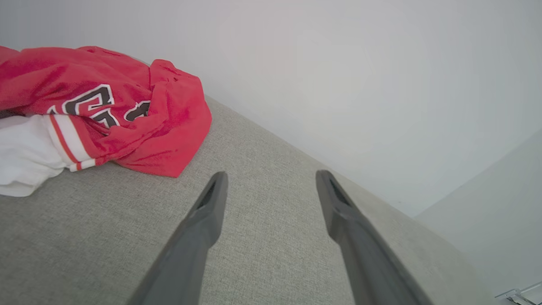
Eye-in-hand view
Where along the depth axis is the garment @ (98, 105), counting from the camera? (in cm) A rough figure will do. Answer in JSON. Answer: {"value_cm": 19}
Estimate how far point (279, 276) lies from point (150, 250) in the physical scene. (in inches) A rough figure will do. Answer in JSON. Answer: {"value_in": 5}
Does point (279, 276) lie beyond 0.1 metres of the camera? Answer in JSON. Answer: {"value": true}
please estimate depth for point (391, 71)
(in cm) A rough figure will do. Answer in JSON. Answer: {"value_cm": 53}
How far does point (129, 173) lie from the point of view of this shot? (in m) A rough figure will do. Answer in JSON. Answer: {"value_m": 0.21}
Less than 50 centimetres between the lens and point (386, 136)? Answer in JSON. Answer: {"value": false}
